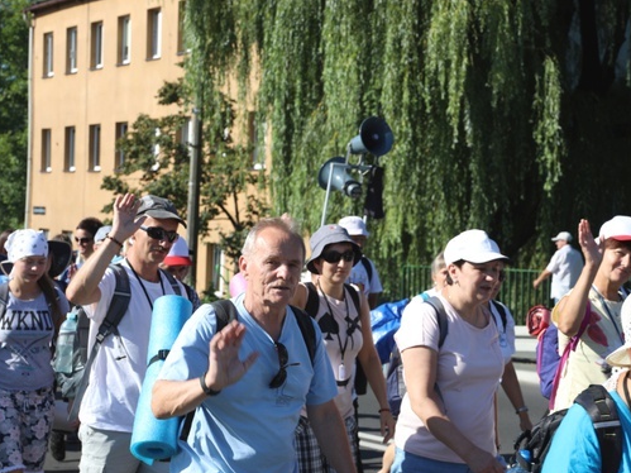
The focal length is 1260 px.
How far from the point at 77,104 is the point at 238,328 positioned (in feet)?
142

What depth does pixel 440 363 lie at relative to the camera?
5.07 meters

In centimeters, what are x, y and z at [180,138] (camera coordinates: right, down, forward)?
(-343, -249, 3217)

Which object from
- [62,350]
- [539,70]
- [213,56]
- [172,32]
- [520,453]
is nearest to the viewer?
[520,453]

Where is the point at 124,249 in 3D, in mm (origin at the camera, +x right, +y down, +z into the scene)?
(-924, 65, 6139)

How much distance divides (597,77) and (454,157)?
3.42 metres

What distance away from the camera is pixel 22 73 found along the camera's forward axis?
2414 inches

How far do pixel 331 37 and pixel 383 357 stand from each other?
970 centimetres

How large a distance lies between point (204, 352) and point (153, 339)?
19.5 inches

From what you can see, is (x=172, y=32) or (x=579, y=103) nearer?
(x=579, y=103)

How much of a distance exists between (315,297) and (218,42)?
571 inches

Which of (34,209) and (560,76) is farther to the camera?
(34,209)

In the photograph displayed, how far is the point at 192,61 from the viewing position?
67.7 feet

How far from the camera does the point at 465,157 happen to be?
17.5 m

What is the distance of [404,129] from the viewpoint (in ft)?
56.0

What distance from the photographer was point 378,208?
15.4 metres

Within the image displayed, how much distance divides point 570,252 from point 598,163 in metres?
1.72

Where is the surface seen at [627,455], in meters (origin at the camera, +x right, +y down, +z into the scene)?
(0.77, 0.54, 3.07)

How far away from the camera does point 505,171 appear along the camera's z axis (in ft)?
57.4

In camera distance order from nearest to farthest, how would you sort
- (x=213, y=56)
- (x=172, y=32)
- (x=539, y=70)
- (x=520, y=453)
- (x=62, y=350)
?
(x=520, y=453) < (x=62, y=350) < (x=539, y=70) < (x=213, y=56) < (x=172, y=32)

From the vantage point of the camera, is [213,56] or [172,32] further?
[172,32]

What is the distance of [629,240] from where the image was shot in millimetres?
5524

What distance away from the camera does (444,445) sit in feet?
16.5
